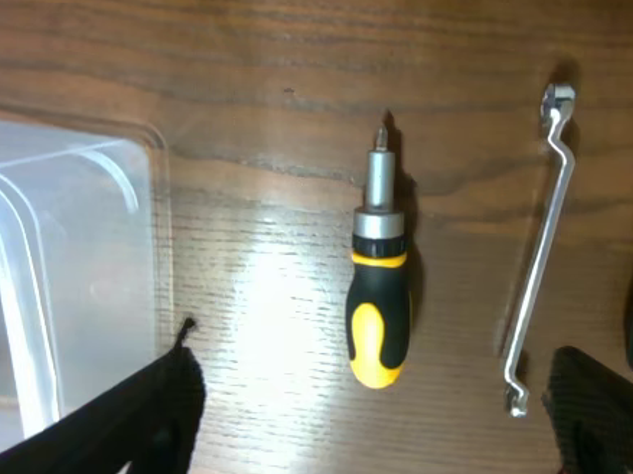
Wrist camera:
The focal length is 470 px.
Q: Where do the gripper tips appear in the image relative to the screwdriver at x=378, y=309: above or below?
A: Below.
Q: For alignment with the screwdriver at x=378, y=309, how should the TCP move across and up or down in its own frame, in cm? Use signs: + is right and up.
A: (+0.2, -5.0)
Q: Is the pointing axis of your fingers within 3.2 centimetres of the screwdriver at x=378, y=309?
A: Nope.
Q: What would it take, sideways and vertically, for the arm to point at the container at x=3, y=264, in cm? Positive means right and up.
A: (-9.8, +0.8)
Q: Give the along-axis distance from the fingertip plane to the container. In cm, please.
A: 3.4
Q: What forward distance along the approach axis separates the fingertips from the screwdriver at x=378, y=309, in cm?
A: 9.6
